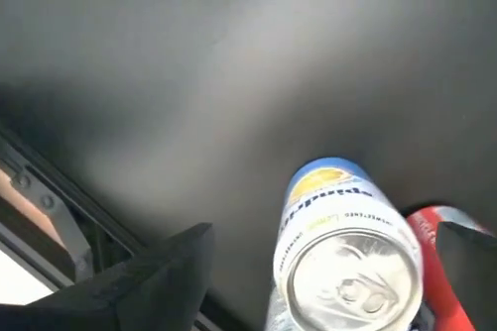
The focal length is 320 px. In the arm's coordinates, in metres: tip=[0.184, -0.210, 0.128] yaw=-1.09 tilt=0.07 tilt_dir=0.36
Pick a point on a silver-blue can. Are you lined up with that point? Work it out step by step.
Silver-blue can: at (344, 273)
Going straight down, the gripper lands at: (320, 214)
Error right in the picture ≈ 0.009 m
Error up in the picture ≈ -0.019 m
Picture right, in the arm's axes = (cos(yaw), sin(yaw)) = (cos(-1.09), sin(-1.09)) = (0.462, -0.887)
Picture up, in the arm's axes = (-sin(yaw), cos(yaw)) = (0.887, 0.462)
Move = error right × picture right + error up × picture up = 0.009 × (0.462, -0.887) + (-0.019) × (0.887, 0.462) = (-0.013, -0.017) m
Goal = tip + move = (0.184, -0.210) + (-0.013, -0.017) = (0.171, -0.227) m
Length of the move = √((-0.013)² + (-0.017)²) = 0.021 m
Lined up (within 0.02 m)? 0.021 ≥ 0.02, so no
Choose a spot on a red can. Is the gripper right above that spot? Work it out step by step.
Red can: at (431, 270)
Going straight down, the gripper lands at: (320, 214)
Error right in the picture ≈ 0.064 m
Error up in the picture ≈ -0.046 m
Picture right, in the arm's axes = (cos(yaw), sin(yaw)) = (cos(-1.09), sin(-1.09)) = (0.462, -0.887)
Picture up, in the arm's axes = (-sin(yaw), cos(yaw)) = (0.887, 0.462)
Move = error right × picture right + error up × picture up = 0.064 × (0.462, -0.887) + (-0.046) × (0.887, 0.462) = (-0.011, -0.078) m
Goal = tip + move = (0.184, -0.210) + (-0.011, -0.078) = (0.173, -0.288) m
Length of the move = √((-0.011)² + (-0.078)²) = 0.079 m
Lined up (within 0.02 m)? 0.079 ≥ 0.02, so no
